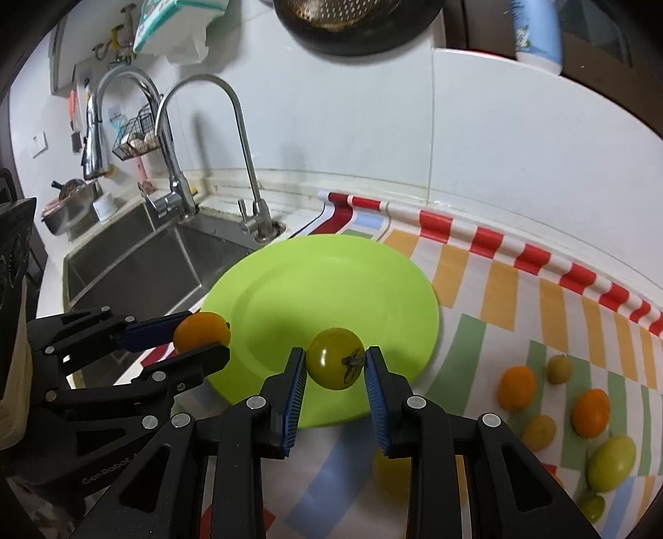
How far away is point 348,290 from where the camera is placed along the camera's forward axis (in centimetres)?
25.4

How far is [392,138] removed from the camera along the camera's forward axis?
281 millimetres

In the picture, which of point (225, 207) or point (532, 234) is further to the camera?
point (225, 207)

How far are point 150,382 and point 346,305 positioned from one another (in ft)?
0.591

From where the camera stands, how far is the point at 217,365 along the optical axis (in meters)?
0.133

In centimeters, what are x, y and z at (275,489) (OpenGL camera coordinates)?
(-4.0, -13.4, -12.6)

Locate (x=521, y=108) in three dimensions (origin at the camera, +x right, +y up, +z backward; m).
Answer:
(0.198, 0.188, -0.166)

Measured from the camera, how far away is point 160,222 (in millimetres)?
510

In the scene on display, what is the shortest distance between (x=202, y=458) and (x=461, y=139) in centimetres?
34.1

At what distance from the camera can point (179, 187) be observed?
1.492ft

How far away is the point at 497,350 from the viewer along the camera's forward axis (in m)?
0.189

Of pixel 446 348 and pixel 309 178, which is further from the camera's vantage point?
pixel 309 178

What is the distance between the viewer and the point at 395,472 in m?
0.130

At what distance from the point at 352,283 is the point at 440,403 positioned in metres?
0.144

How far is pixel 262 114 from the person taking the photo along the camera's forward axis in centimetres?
35.0

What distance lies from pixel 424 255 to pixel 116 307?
0.621m

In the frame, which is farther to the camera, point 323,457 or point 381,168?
point 381,168

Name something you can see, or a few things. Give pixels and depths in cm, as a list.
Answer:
- yellow-green fruit (335, 364): 11.0 cm
- striped cloth (497, 290): 24.1 cm
